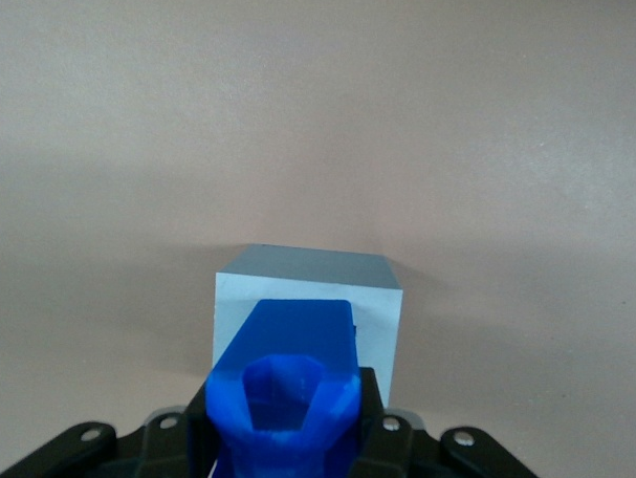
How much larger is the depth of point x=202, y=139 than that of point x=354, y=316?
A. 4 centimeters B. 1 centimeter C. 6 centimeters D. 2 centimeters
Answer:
C.
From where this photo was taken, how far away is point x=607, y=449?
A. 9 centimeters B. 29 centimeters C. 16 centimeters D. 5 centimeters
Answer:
B.
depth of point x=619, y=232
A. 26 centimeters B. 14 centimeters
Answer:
A.
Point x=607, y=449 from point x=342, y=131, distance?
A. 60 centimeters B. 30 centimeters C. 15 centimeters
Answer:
B.
